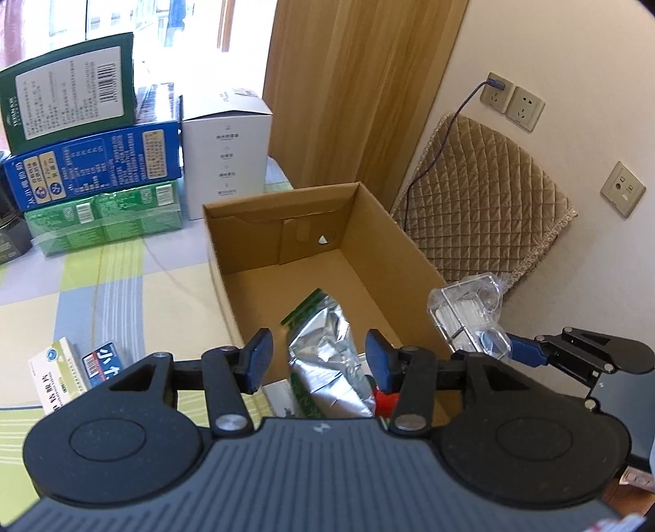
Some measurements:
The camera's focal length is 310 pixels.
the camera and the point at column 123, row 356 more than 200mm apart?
yes
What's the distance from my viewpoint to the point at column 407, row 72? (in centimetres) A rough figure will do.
roughly 64cm
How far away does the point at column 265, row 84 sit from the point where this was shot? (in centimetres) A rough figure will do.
roughly 53cm
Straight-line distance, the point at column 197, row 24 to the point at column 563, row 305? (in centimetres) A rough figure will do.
roughly 173cm
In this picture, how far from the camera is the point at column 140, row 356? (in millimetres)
roughly 312mm
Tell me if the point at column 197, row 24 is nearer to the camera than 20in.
no
